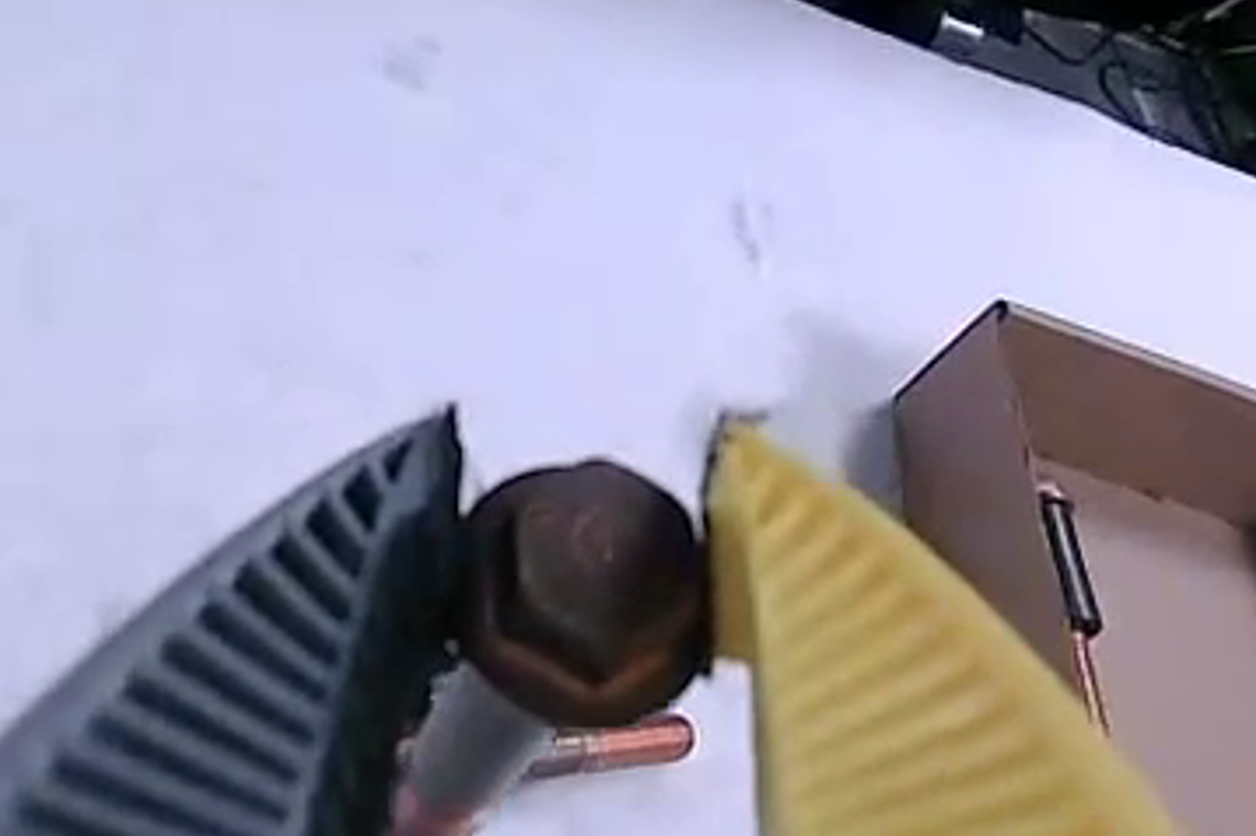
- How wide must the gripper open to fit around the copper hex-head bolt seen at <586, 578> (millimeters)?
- 18mm.
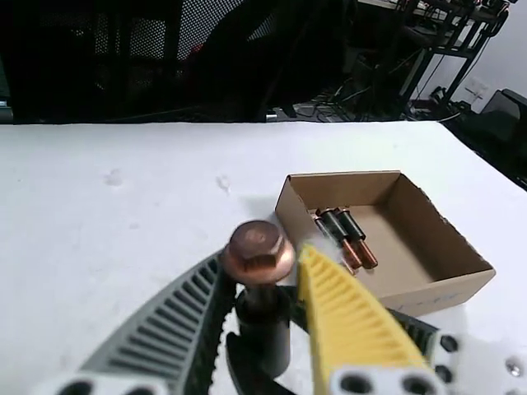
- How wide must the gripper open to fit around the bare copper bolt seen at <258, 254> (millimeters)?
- 20mm.
